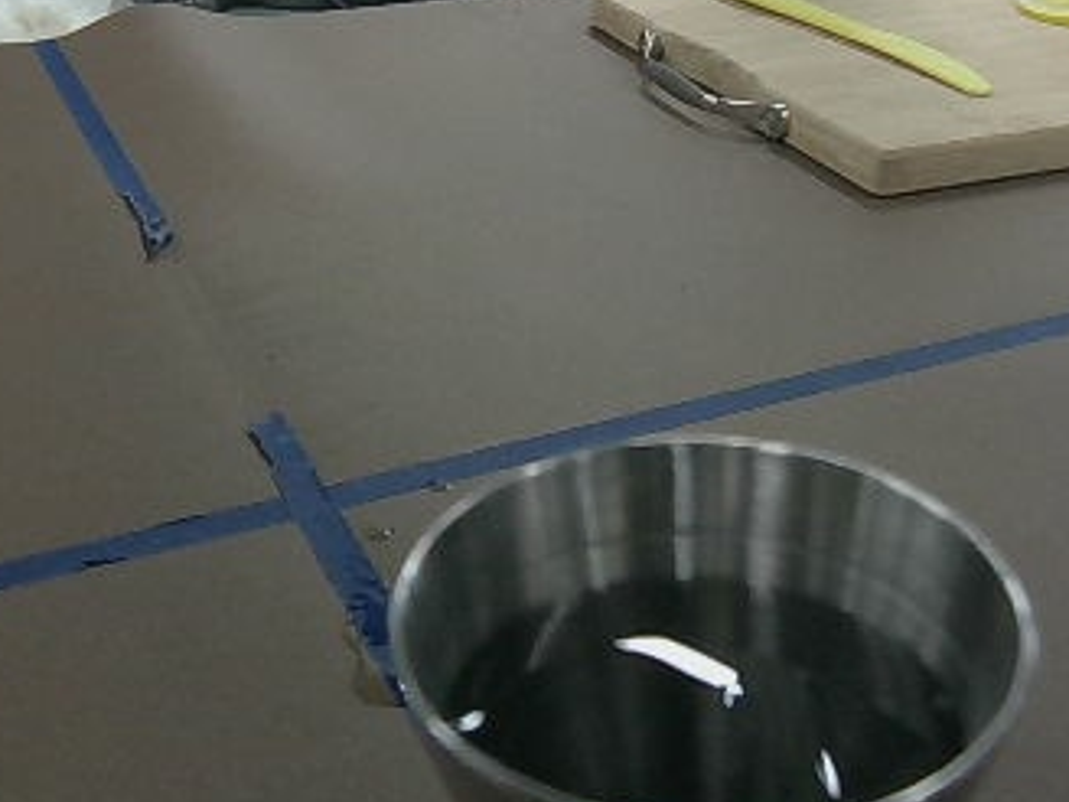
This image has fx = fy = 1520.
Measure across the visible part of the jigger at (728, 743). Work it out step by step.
True size: about 5.8 cm
Edge pixels: (428, 743), (998, 743)
Size in pixels = 998 - 428 = 570 px
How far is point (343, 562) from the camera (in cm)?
32.7
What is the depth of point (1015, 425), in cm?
38.7
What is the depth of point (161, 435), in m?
0.374
